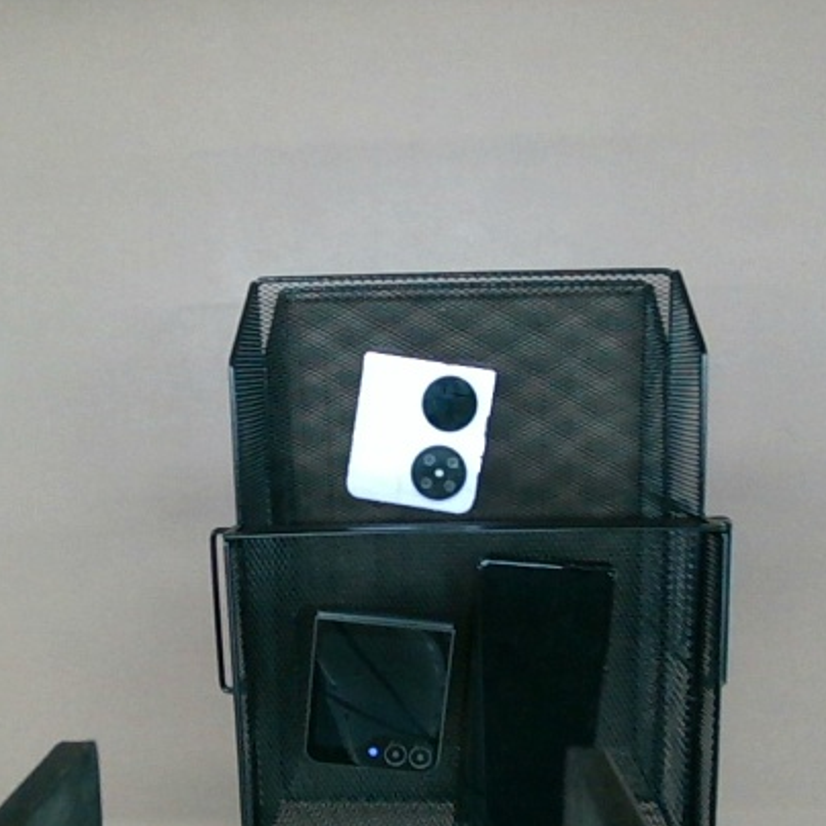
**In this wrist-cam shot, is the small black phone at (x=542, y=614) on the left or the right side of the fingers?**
Right, judging by the image.

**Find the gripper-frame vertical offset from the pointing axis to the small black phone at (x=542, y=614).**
The gripper should go 4.2 centimeters down.

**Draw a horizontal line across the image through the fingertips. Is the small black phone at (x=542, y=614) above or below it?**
The small black phone at (x=542, y=614) appears above the fingertips in the image.

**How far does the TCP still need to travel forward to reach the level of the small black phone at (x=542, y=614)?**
Estimated 24.6 centimeters.

